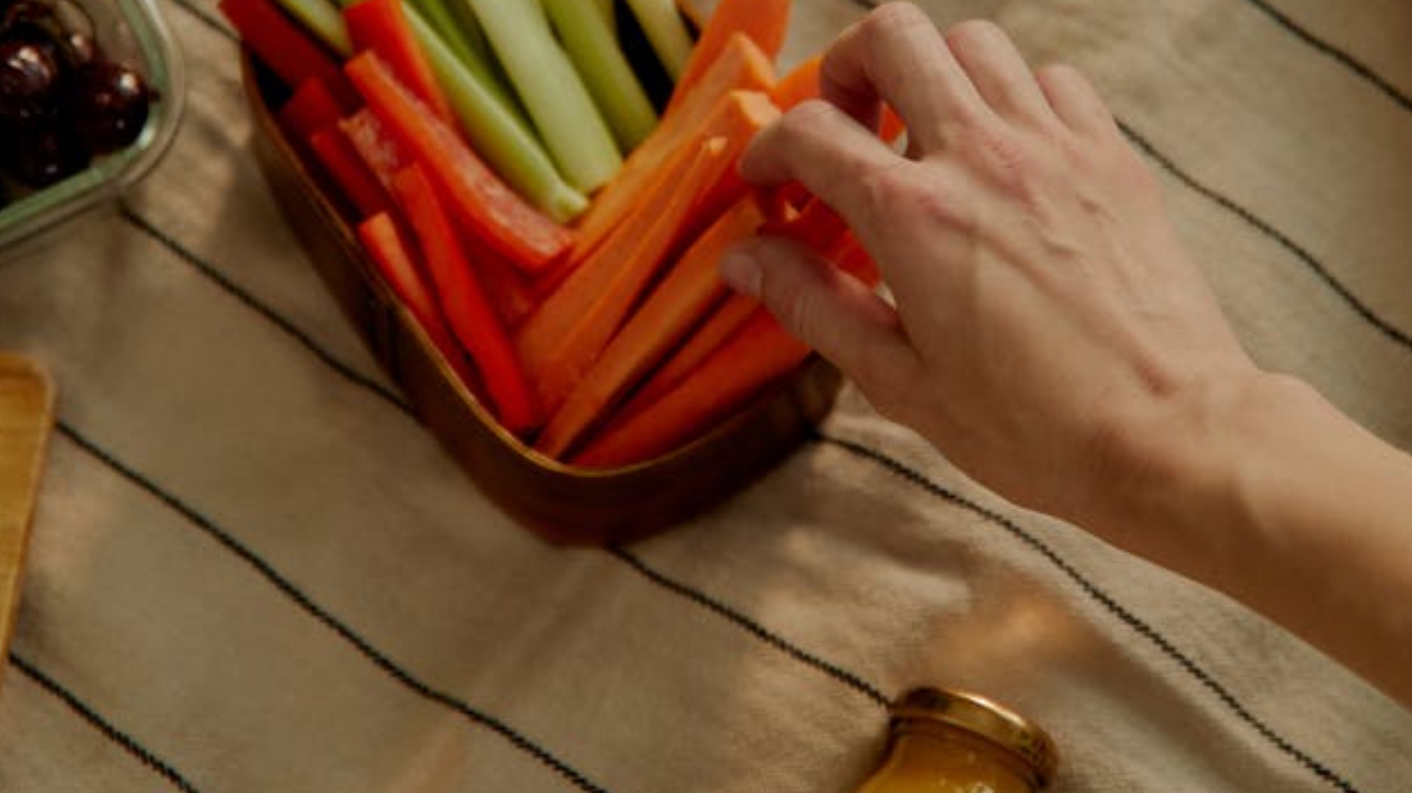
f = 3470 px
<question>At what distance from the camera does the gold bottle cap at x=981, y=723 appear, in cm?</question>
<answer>I'd say 79.0 cm.</answer>
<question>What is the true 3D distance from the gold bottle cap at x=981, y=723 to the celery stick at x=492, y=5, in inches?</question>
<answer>The distance is about 8.2 in.</answer>
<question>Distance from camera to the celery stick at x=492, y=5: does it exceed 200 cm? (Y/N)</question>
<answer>N</answer>
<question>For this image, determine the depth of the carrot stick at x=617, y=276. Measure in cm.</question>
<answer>81.8 cm, roughly.</answer>
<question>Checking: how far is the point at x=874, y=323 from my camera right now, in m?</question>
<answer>Depth: 0.781 m.</answer>
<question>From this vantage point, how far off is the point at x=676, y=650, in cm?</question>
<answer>The camera is 85.1 cm from the point at x=676, y=650.</answer>
